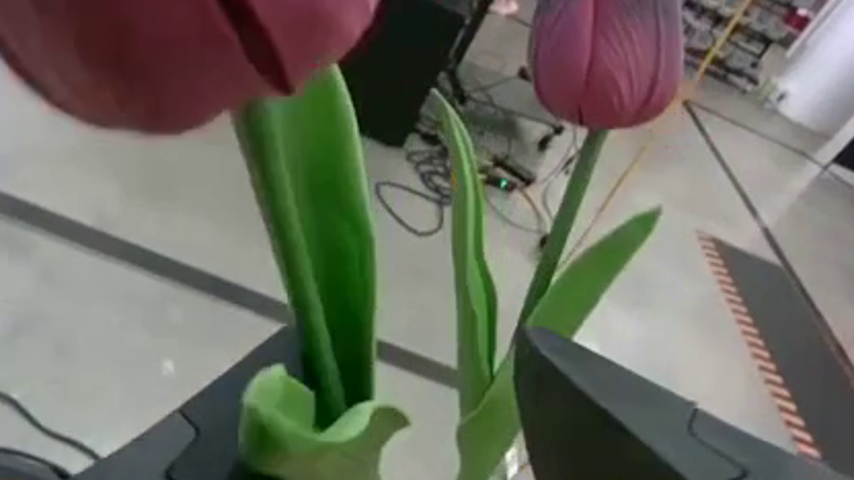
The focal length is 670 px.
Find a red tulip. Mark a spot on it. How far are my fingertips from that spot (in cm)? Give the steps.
Where the fingertips would meet: pixel (431, 358), depth ≈ 10.9 cm
Red tulip: pixel (604, 40), depth ≈ 12.2 cm
Forward = object depth − fingertip depth = 12.2 − 10.9 = 1.3 cm
Right of the fingertips ≈ 3.3 cm
Down from the fingertips ≈ -5.6 cm
Straight-line distance = √(forward² + right² + down²) = √(1.3² + 3.3² + (-5.6)²) = 6.6 cm
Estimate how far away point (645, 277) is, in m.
2.639
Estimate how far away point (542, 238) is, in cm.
252.4
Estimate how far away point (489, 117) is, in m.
3.144
